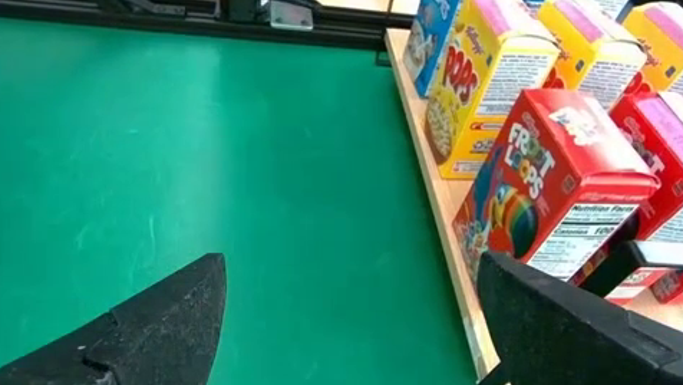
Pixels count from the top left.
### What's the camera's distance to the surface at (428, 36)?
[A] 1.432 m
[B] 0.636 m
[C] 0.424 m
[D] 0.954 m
[C] 0.424 m

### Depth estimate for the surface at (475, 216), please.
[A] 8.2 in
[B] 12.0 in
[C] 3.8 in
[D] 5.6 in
[B] 12.0 in

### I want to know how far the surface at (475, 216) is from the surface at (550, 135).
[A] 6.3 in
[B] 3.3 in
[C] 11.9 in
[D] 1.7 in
[B] 3.3 in

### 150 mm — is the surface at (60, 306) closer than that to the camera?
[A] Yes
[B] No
[B] No

